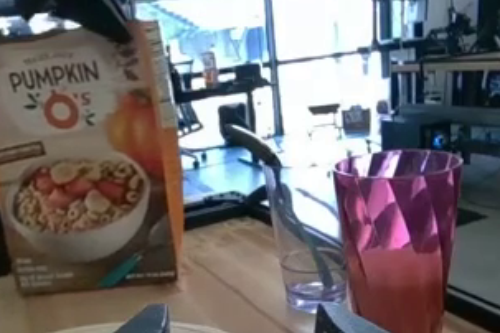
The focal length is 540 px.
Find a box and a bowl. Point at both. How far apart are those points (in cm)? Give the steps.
Box: pixel (65, 94), depth: about 55.9 cm
Bowl: pixel (91, 244), depth: about 62.2 cm
Gap across the image: about 15.7 cm
Depth gap = 62.2 - 55.9 = 6.3 cm
Straight-line distance = sqrt(gap across the image^2 + depth gap^2) = sqrt(15.7^2 + 6.3^2) = 16.9 cm
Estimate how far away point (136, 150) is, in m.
0.581
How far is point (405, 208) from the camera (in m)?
0.360
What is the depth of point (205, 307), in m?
0.559
